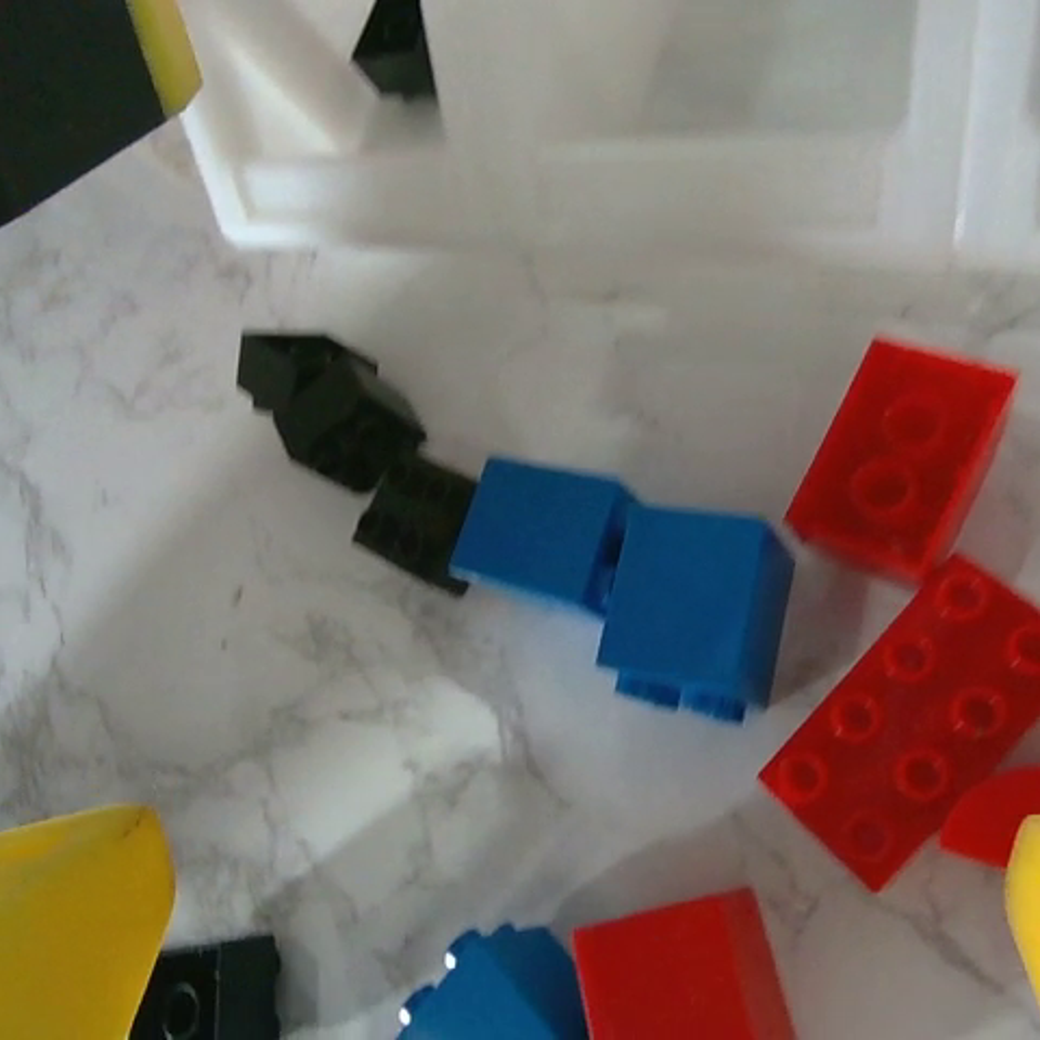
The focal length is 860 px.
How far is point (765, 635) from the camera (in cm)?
19.0
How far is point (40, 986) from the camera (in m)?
0.07
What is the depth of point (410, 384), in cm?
28.2
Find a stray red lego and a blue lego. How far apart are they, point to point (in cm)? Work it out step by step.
Stray red lego: pixel (683, 969), depth ≈ 16.0 cm
Blue lego: pixel (703, 583), depth ≈ 18.2 cm
Gap in the image plane ≈ 7.2 cm
Depth gap = 18.2 - 16.0 = 2.2 cm
Straight-line distance = √(gap in the image plane² + depth gap²) = √(7.2² + 2.2²) = 7.5 cm
